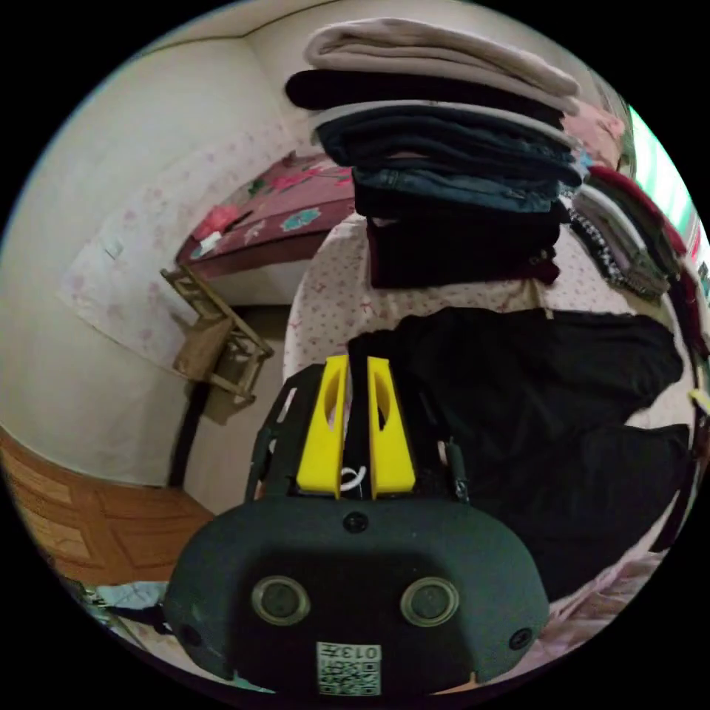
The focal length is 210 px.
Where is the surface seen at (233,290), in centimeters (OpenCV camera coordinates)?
(-89.1, -50.1, 126.5)

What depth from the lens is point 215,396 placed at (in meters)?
1.448

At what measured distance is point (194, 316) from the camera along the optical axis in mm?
1225

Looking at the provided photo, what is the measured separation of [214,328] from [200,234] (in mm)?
775

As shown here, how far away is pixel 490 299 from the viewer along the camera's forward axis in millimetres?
327

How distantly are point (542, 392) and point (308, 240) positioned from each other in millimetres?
947

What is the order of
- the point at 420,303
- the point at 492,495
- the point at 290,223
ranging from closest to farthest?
1. the point at 492,495
2. the point at 420,303
3. the point at 290,223

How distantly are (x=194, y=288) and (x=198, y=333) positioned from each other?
0.984 feet

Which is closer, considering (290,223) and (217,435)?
(290,223)

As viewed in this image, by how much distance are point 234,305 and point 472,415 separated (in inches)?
70.96

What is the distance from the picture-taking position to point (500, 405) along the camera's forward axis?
234 millimetres

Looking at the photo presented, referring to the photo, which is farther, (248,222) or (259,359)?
(259,359)

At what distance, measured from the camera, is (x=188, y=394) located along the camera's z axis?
1311mm

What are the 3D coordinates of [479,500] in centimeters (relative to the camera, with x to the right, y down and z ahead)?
(14.9, 17.2, 19.6)

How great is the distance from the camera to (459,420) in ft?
0.783

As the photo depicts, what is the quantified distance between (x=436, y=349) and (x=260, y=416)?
4.355ft

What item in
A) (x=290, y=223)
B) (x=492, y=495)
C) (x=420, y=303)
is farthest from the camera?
(x=290, y=223)

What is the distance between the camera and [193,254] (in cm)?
105.7

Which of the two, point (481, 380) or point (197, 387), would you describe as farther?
point (197, 387)

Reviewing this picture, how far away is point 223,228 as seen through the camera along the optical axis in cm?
106.2

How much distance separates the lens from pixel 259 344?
4.297ft

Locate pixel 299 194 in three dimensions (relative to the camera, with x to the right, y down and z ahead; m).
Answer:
(-0.384, -1.069, 1.046)

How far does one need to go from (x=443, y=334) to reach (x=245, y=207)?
1.883m
